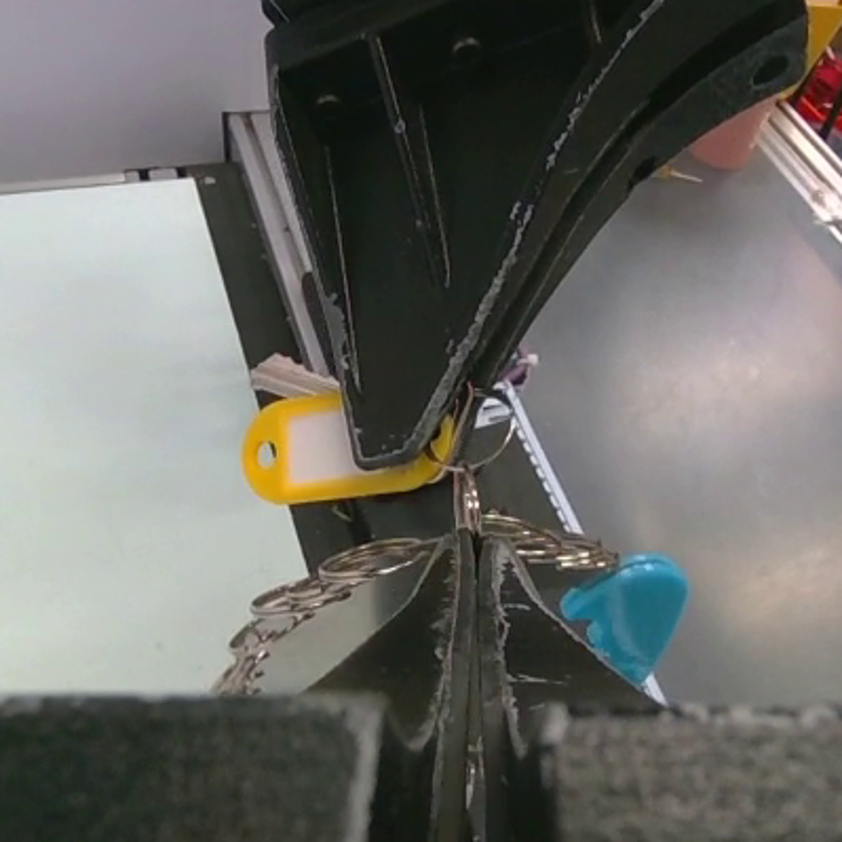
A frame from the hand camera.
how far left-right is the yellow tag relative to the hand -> 3.4 cm left
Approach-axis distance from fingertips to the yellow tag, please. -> 2.1 cm
